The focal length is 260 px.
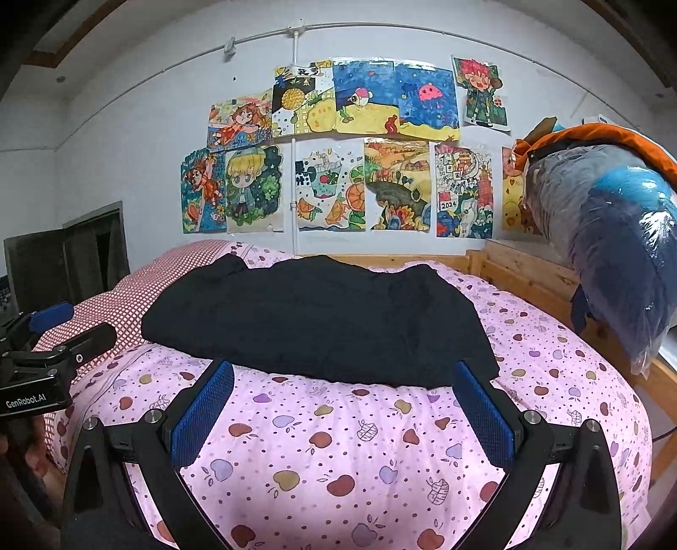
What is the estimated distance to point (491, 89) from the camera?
29.13 inches

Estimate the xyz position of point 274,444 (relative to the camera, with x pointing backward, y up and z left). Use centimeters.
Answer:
(-18.1, -12.7, 5.4)

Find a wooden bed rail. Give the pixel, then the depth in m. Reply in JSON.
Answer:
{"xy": [520, 275], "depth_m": 0.656}

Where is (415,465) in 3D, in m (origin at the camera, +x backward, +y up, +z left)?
(-0.168, -0.141, -0.059)

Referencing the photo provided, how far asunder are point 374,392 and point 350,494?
0.130 metres

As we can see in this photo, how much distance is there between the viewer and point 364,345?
297mm

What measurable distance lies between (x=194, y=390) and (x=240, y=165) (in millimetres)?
1077

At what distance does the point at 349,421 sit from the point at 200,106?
4.348 ft

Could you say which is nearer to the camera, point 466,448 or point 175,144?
point 466,448

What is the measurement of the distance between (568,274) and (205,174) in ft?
4.344

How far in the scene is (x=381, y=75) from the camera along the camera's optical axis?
0.781 metres

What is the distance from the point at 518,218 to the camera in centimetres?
89.1

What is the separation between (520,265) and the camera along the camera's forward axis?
661mm

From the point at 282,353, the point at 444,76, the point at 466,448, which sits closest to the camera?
the point at 466,448

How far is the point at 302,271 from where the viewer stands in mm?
445

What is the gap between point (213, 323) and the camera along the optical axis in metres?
0.318

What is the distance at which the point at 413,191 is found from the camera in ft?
3.015

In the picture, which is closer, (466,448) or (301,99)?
(466,448)
